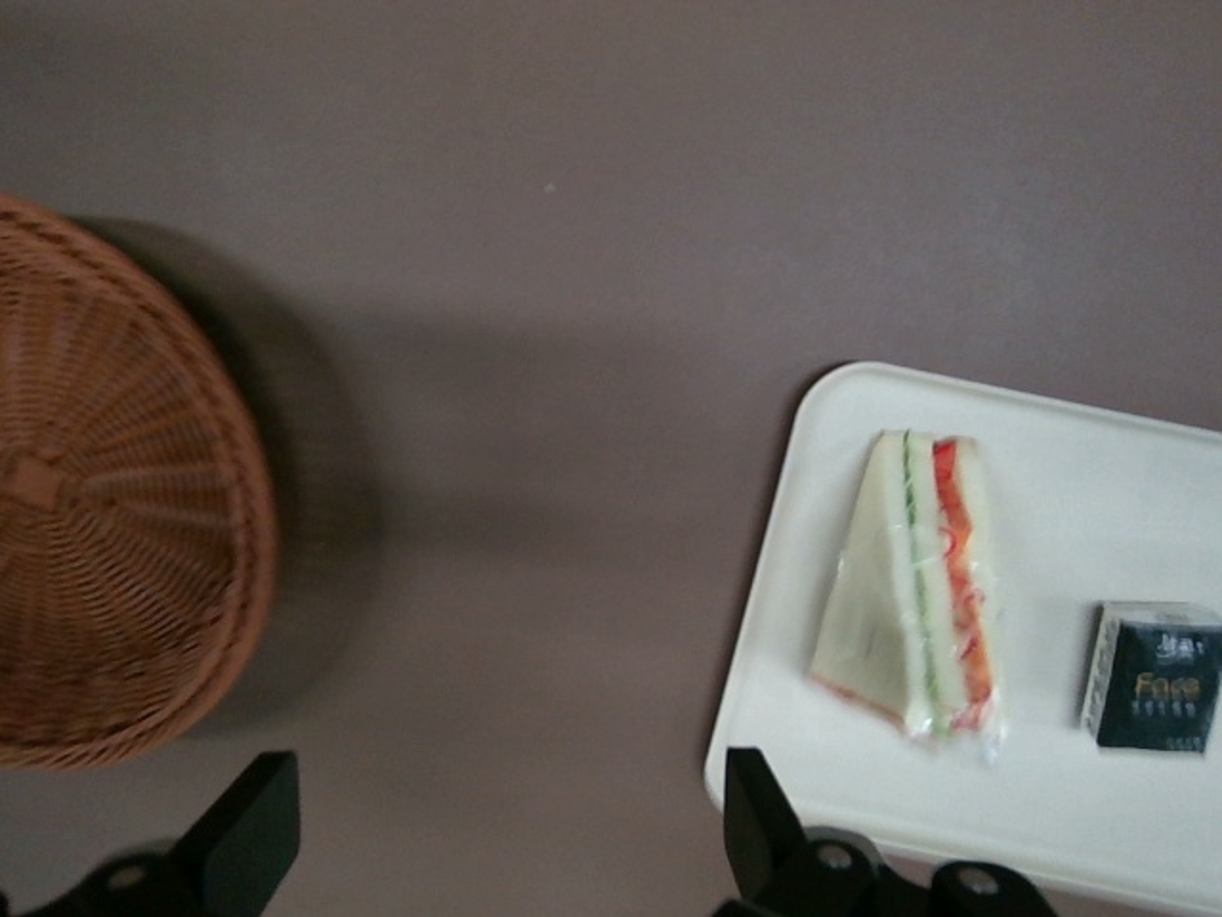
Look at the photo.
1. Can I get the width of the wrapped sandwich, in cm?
7.5 centimeters
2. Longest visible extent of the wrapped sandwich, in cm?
14.3 centimeters
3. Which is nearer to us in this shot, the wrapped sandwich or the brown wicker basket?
the wrapped sandwich
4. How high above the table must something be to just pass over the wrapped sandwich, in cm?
7.4 centimeters
